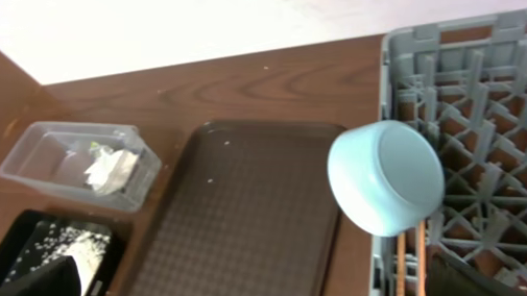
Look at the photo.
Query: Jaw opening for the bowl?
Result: 0.11 m
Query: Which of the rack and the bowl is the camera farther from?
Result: the rack
